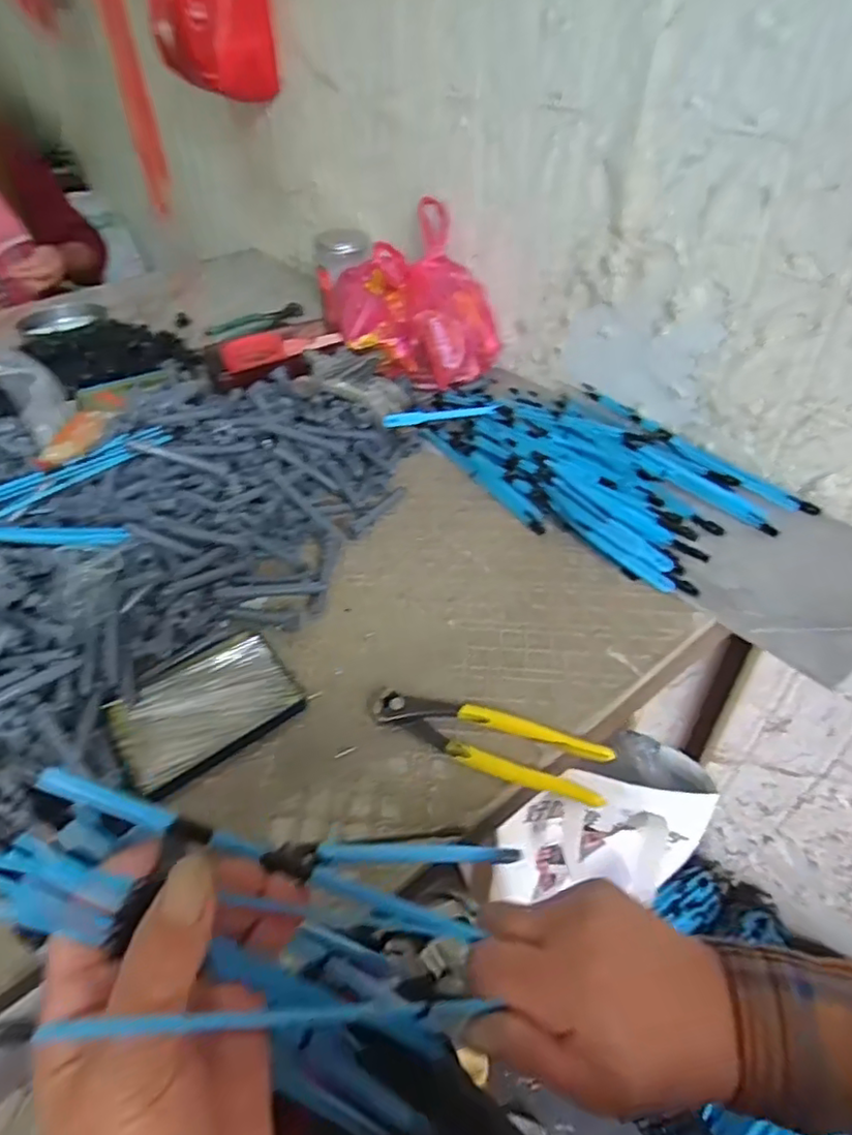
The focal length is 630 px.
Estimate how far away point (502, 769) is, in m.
0.436
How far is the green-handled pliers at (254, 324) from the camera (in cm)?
100.8
